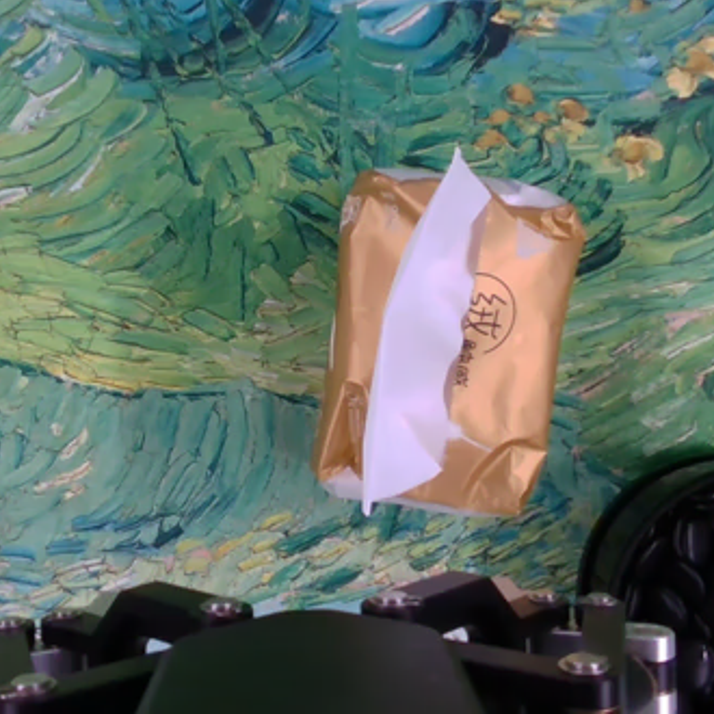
How long do you think the tan-yellow tissue pack is in millimetres? Number only. -> 133
How wide does the tan-yellow tissue pack measure in millimetres? Number only. -> 89
